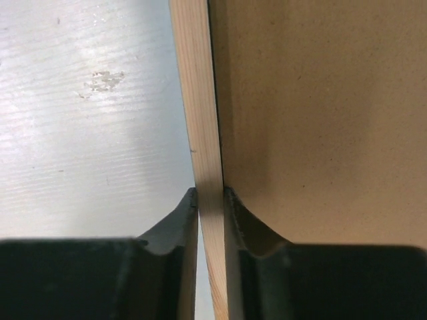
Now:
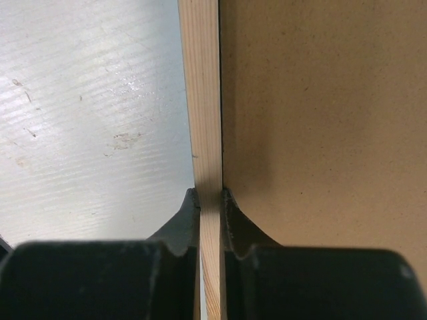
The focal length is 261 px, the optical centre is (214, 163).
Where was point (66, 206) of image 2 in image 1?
[29, 159]
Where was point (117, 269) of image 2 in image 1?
on the gripper
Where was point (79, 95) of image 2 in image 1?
[57, 17]
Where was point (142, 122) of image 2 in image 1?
[126, 59]
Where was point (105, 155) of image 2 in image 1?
[81, 96]
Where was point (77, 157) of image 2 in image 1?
[48, 96]
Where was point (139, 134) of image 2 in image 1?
[121, 74]
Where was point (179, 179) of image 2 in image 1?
[162, 135]
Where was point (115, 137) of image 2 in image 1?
[95, 74]
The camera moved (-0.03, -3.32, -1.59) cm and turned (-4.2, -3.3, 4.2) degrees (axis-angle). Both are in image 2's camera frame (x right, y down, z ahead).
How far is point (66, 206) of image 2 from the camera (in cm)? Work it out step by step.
In image 1: (29, 159)
Lens distortion: small
Corrected for the turn = (29, 159) rotated by (4.2, 3.3, -4.2) degrees = (50, 153)
Parallax in y = 153 - 206 = -53 px
Pixels from centre = 153 - 163 = -10 px
Depth = (focal length * move down - pixels from centre * move ahead) / parallax = (261 * (-3.32) - (-10) * (-1.59)) / (-53) = (-866.52 - 15.9) / (-53) = -882.42 / (-53) = 16.6 cm
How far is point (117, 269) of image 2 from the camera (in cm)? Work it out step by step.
In image 1: it moves with the camera, so can't triangulate
Depth: about 3.2 cm
